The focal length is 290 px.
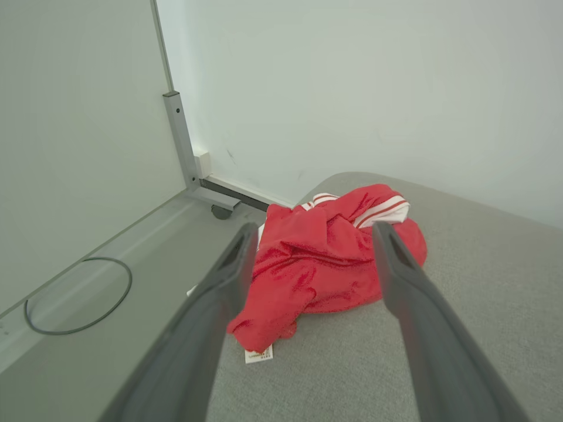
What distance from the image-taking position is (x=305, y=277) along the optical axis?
0.27 metres

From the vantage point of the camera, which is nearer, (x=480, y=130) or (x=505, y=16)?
(x=505, y=16)

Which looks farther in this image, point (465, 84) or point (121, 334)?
point (121, 334)

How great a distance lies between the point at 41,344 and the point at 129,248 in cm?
32.5

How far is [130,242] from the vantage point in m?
0.92

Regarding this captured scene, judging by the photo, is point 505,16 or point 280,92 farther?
point 280,92

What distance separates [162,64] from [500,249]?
85.8cm

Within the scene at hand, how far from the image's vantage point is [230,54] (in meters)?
0.75

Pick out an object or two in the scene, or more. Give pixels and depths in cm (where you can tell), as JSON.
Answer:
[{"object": "garment", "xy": [322, 257], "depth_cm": 29.0}, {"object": "dark cable", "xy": [77, 293]}]

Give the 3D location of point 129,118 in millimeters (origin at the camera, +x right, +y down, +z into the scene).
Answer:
(-376, -230, 748)

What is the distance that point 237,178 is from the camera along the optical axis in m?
0.98

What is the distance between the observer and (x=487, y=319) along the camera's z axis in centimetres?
26.7

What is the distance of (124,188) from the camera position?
79.5 cm

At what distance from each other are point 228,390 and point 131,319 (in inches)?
22.15

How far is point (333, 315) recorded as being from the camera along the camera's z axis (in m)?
0.29

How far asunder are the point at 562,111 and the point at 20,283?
113.2 centimetres

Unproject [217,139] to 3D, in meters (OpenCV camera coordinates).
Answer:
(-0.200, -0.225, 0.933)

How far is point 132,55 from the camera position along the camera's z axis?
2.317 feet
